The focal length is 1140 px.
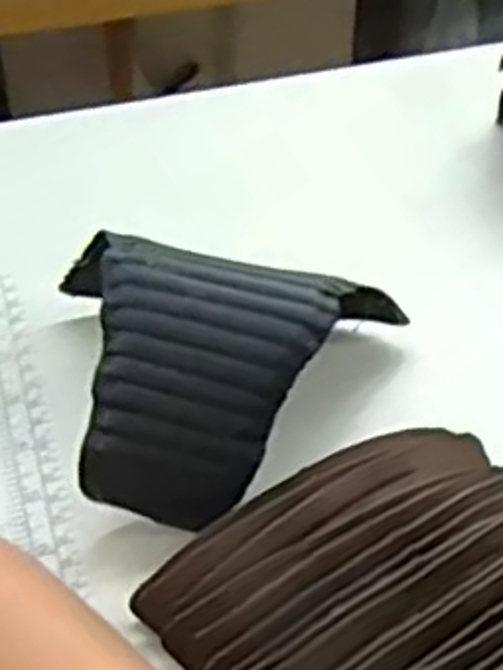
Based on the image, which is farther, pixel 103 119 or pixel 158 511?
pixel 103 119

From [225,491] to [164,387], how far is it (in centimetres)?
4.8

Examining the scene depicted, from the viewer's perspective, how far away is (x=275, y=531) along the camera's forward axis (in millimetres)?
428

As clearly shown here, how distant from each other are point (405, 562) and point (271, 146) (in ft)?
1.097

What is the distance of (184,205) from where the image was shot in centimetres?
70.4

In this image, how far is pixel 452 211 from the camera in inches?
22.82

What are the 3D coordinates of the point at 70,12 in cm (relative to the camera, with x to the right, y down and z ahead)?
(-11.6, -20.5, 71.6)

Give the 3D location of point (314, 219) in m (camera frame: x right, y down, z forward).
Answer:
(0.041, -0.075, 0.734)

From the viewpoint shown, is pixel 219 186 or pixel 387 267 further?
pixel 219 186

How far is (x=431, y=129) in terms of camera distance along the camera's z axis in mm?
682

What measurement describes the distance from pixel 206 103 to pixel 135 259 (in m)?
0.214

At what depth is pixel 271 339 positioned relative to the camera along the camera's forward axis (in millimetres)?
442

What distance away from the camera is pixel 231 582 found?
420mm

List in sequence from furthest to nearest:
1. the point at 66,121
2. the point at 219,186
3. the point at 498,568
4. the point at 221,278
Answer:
the point at 219,186 > the point at 66,121 > the point at 221,278 > the point at 498,568

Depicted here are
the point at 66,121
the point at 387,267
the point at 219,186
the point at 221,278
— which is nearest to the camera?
the point at 221,278

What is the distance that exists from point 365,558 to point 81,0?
0.444m

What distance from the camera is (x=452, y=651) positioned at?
0.390 metres

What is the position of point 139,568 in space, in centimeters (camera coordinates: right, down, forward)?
(-4.3, 8.9, 44.9)

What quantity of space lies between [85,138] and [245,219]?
0.412 ft

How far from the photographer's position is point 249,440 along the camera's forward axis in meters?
0.446

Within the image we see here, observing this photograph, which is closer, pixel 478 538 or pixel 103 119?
pixel 478 538

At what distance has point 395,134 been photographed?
685mm

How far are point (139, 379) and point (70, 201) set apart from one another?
269 millimetres
